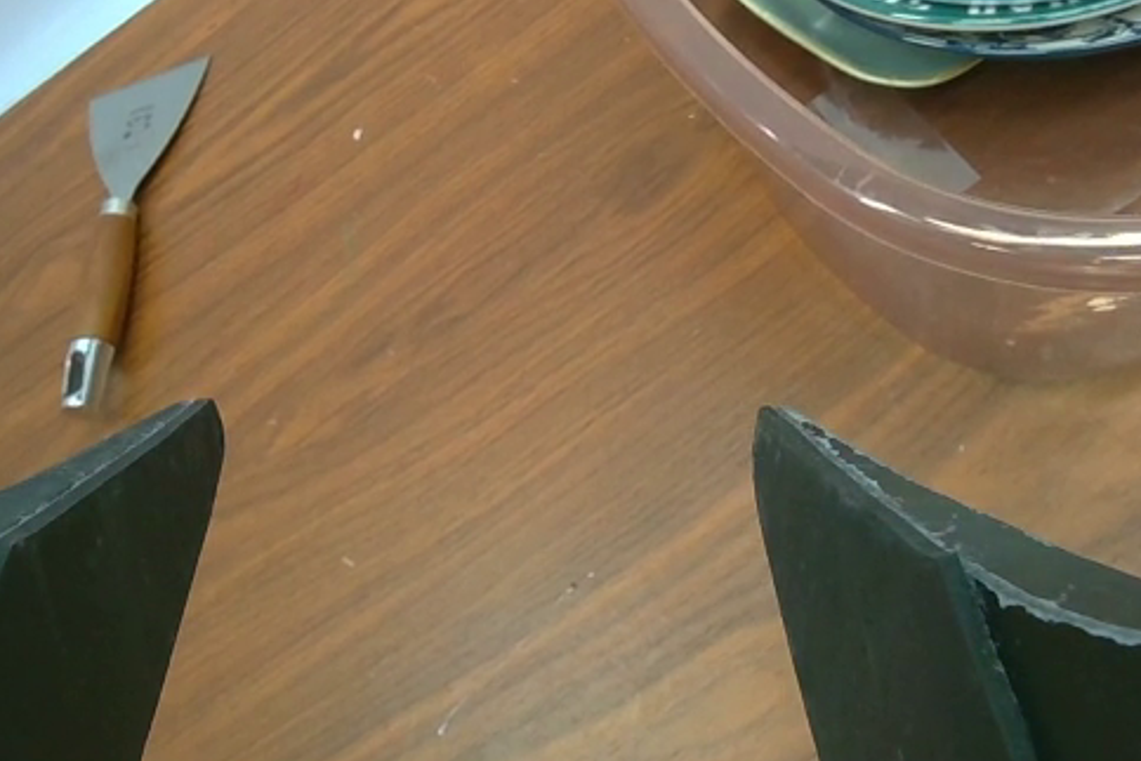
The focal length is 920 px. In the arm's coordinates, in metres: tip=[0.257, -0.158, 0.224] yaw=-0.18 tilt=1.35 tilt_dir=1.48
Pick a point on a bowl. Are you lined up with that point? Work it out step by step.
Bowl: at (1050, 220)
Spot straight below the gripper: (721, 607)
Gap right in the picture ~ 0.099 m
Gap up in the picture ~ 0.047 m
Picture right, in the arm's axes = (cos(yaw), sin(yaw)) = (cos(-0.18), sin(-0.18)) = (0.984, -0.179)
Picture up, in the arm's axes = (-sin(yaw), cos(yaw)) = (0.179, 0.984)
Move = gap right * picture right + gap up * picture up = 0.099 * (0.984, -0.179) + 0.047 * (0.179, 0.984) = (0.106, 0.029) m
Goal = tip + move = (0.257, -0.158) + (0.106, 0.029) = (0.363, -0.129) m
Distance to move = sqrt(0.106**2 + 0.029**2) = 0.110 m
Lined up (within 0.02 m)? 0.110 >= 0.02, so no
